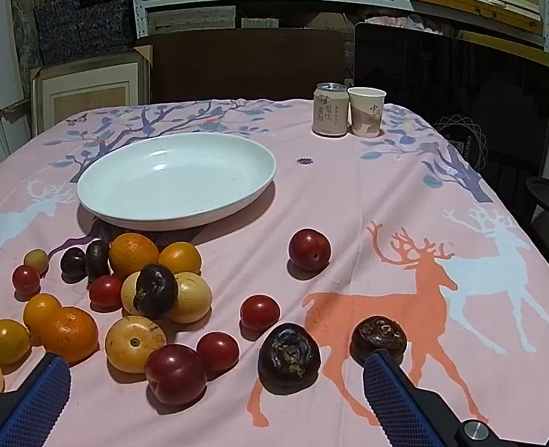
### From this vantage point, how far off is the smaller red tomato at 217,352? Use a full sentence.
From the lens, the smaller red tomato at 217,352 is about 9.2 inches away.

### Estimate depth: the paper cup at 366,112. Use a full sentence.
The paper cup at 366,112 sits 24.9 inches from the camera.

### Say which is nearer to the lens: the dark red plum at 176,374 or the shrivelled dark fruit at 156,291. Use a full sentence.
Of the dark red plum at 176,374 and the shrivelled dark fruit at 156,291, nearest the camera position is the dark red plum.

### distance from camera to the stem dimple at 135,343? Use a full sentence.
The depth of the stem dimple at 135,343 is 9.0 inches.

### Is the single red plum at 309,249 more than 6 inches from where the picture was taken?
Yes

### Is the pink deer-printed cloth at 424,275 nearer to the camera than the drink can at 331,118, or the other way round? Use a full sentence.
For the drink can at 331,118 versus the pink deer-printed cloth at 424,275, closer to the camera is the pink deer-printed cloth.

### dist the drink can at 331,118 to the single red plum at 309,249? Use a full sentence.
The 3D distance between the drink can at 331,118 and the single red plum at 309,249 comes to 15.0 inches.

